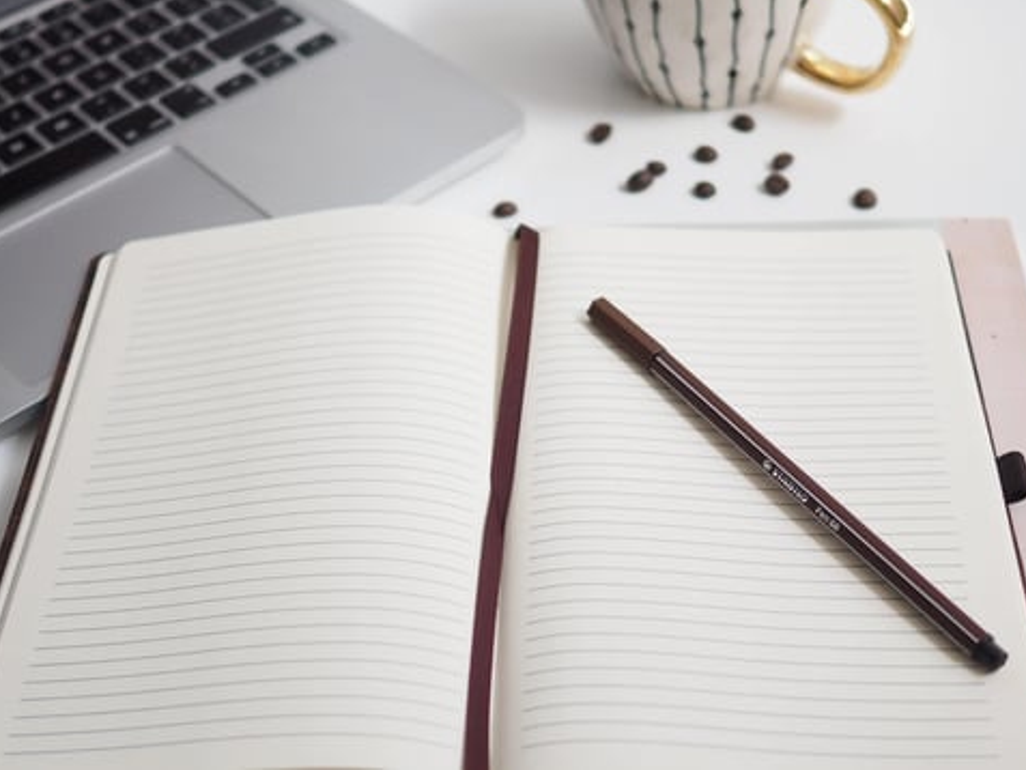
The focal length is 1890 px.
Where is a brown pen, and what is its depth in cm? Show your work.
Pixel: (803, 487)
Endpoints: (592, 302), (1001, 663)
Span in pixels = sqrt((1001 - 592)^2 + (663 - 302)^2) = 546 px
True span ≈ 15.1 cm
Distance = focal length * true span / span in pixels = 1890 * 15.1 / 546 = 52.3 cm
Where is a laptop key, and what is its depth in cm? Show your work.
Pixel: (252, 33)
Endpoints: (209, 50), (300, 16)
Span in pixels = sqrt((300 - 209)^2 + (50 - 16)^2) = 97 px
True span ≈ 3.5 cm
Distance = focal length * true span / span in pixels = 1890 * 3.5 / 97 = 68.2 cm
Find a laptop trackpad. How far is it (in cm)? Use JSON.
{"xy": [61, 252], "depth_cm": 61.9}
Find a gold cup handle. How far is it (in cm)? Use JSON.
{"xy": [885, 11], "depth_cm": 63.4}
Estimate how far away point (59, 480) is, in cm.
55.1
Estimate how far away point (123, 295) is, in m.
0.595
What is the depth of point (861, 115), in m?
0.674
